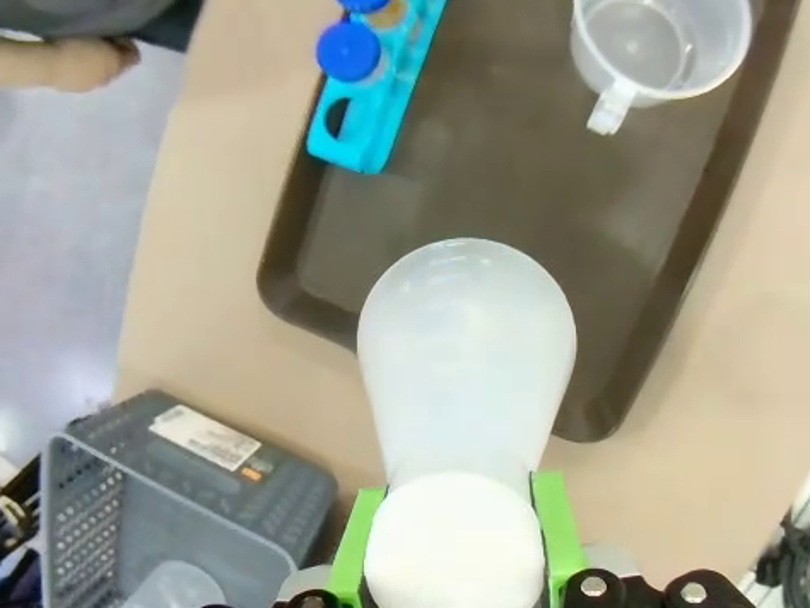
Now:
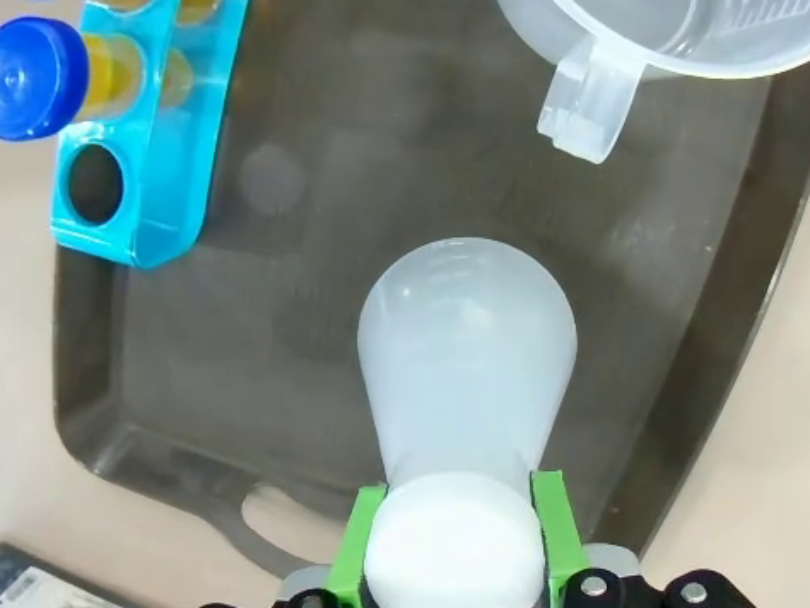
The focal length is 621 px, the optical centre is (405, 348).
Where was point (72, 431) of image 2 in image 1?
[266, 283]
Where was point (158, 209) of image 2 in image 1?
[374, 141]
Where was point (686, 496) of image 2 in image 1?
[665, 374]
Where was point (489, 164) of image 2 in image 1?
[558, 146]
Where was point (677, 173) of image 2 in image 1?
[664, 162]
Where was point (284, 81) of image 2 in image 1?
[448, 84]
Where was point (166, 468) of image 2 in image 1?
[326, 317]
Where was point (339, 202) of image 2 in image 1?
[471, 157]
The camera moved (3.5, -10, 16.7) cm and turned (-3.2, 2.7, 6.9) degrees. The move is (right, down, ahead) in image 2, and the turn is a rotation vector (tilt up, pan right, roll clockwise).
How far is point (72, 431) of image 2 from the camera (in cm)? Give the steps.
Same point in image 1: (266, 283)
Lens distortion: too large to triangulate
Depth by eye ≈ 27.8 cm
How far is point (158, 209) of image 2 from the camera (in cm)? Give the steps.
Same point in image 1: (374, 141)
Lens distortion: too large to triangulate
Depth by eye ≈ 21.2 cm
